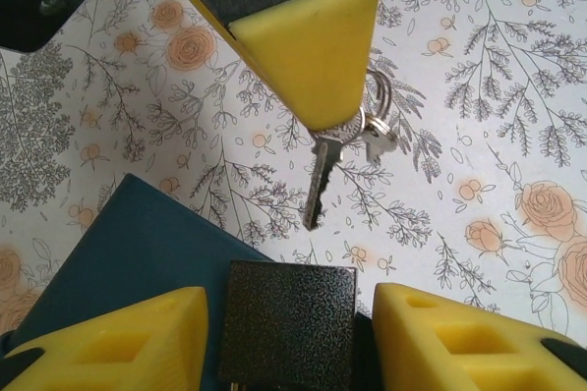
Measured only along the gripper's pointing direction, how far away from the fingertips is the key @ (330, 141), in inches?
1.2
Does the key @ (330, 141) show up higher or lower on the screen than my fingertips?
higher
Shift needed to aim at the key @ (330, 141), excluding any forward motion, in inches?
0.5 right, 1.2 up
